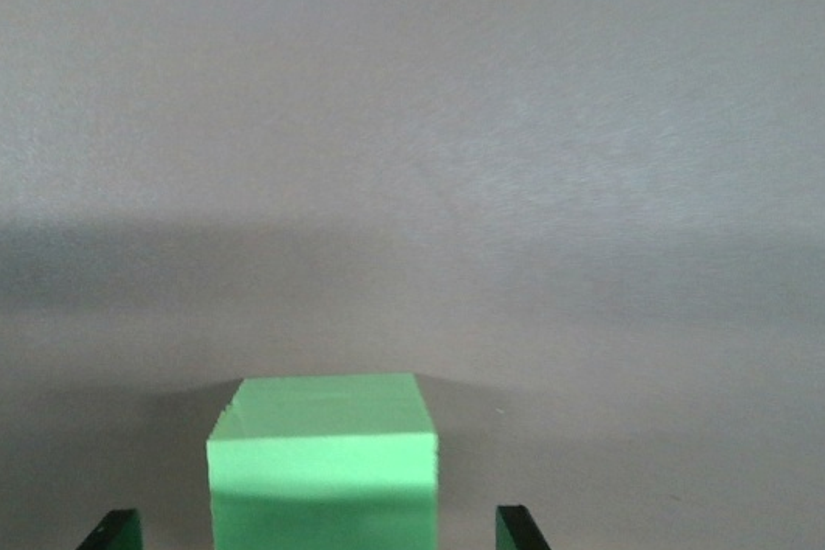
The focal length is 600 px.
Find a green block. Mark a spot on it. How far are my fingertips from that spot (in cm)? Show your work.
Where the fingertips would meet: at (321, 515), depth: about 16.4 cm
Green block: at (320, 525), depth: about 15.8 cm
Forward = object depth - fingertip depth = 15.8 - 16.4 = -0.6 cm
Right of the fingertips: about 0.0 cm
Down from the fingertips: about 0.1 cm
Distance = sqrt(forward^2 + right^2 + down^2) = sqrt((-0.6)^2 + 0.0^2 + 0.1^2) = 0.6 cm
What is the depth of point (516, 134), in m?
0.21
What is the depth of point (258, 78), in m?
0.20
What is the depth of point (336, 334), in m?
0.22
